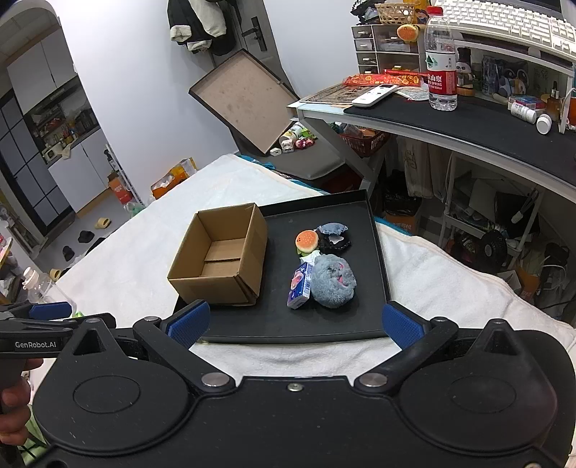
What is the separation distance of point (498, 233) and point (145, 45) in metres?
2.077

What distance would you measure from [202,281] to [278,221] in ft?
0.879

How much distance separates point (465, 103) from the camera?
1.456ft

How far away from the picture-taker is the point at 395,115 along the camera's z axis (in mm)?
443

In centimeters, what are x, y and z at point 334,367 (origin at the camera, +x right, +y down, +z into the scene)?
(6.1, 19.8, 37.4)

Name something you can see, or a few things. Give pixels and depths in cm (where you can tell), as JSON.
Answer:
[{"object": "burger plush", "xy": [306, 240], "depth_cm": 54.1}, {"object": "grey fluffy ball", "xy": [332, 280], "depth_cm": 42.7}, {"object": "empty cardboard box", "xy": [219, 256], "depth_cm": 59.8}, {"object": "box lid", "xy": [243, 101], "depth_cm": 98.6}, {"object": "purple tissue pack", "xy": [300, 286], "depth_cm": 45.1}, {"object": "water bottle", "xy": [440, 57]}]

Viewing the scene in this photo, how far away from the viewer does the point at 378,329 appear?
403 millimetres

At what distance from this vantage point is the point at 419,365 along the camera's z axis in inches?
2.43

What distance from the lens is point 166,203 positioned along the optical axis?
0.893m

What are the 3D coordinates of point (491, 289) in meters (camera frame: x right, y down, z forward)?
(0.347, 0.092, 0.372)

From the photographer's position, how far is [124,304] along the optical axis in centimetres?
57.3

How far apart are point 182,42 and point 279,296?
159.2 cm

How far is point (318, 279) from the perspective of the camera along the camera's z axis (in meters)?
0.429

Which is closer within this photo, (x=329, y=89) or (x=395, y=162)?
(x=329, y=89)

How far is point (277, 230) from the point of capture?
62.9cm

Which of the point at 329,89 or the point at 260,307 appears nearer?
the point at 260,307

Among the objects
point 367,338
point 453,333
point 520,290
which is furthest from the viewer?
point 520,290

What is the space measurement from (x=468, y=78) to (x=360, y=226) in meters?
0.464
